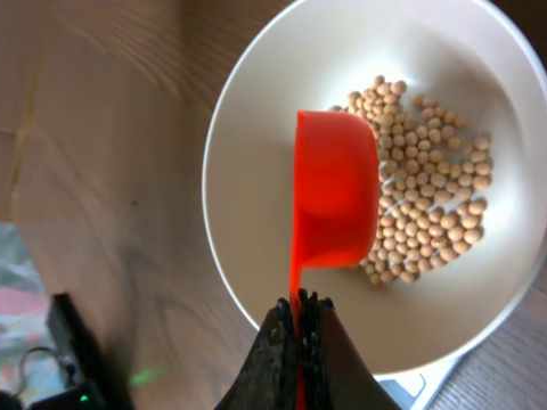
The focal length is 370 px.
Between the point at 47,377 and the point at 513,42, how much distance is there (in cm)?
67.5

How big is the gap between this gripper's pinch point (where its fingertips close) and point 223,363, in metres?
0.289

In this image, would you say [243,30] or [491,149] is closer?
[491,149]

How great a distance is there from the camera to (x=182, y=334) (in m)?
0.400

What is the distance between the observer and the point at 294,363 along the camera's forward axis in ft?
0.220

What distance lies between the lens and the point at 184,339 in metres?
0.398

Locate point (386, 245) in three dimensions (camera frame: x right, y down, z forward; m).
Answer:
(0.062, 0.022, 0.199)

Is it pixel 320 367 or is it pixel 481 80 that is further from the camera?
pixel 481 80

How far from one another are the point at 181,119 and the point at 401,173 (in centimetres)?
28.4

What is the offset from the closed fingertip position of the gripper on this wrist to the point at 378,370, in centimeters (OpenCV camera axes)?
(3.6, 2.9, 4.5)

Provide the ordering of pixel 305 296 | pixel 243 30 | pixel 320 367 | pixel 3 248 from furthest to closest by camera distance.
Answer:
1. pixel 3 248
2. pixel 243 30
3. pixel 305 296
4. pixel 320 367

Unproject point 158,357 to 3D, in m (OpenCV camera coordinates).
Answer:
(-0.131, 0.175, 0.431)

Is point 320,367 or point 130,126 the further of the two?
point 130,126

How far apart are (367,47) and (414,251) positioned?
10.8 centimetres

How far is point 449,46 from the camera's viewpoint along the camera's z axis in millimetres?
152

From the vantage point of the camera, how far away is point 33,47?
729mm

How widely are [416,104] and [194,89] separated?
266 mm

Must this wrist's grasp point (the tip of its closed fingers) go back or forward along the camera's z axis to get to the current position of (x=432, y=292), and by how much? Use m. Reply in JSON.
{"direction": "forward", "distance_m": 0.081}

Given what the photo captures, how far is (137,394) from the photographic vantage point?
0.464 m

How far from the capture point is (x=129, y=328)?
480 mm

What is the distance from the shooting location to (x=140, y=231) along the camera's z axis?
0.464 metres

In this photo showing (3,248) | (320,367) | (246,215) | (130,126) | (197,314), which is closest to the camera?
(320,367)

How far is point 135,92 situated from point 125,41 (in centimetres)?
8.2

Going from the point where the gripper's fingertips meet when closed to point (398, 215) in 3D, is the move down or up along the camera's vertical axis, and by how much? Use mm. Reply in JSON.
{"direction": "up", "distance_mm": 28}

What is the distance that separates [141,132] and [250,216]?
0.302m

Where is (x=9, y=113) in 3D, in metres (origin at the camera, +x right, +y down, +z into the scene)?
(-0.534, -0.186, 0.767)

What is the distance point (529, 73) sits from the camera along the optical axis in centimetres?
10.9
